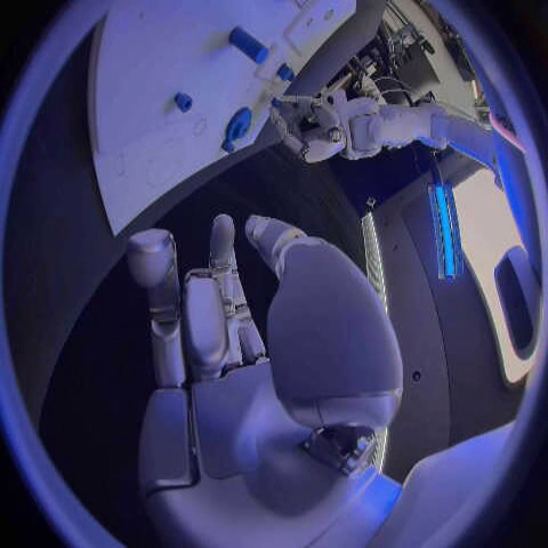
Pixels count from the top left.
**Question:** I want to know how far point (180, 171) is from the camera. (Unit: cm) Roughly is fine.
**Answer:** 21 cm.

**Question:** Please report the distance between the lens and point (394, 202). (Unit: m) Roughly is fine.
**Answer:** 1.94 m.

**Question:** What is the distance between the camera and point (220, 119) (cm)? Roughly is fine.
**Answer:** 19 cm.

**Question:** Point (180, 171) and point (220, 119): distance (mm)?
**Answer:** 95 mm.

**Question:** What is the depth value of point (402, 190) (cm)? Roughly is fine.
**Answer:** 187 cm.

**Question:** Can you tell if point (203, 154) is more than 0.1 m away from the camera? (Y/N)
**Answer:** Y.

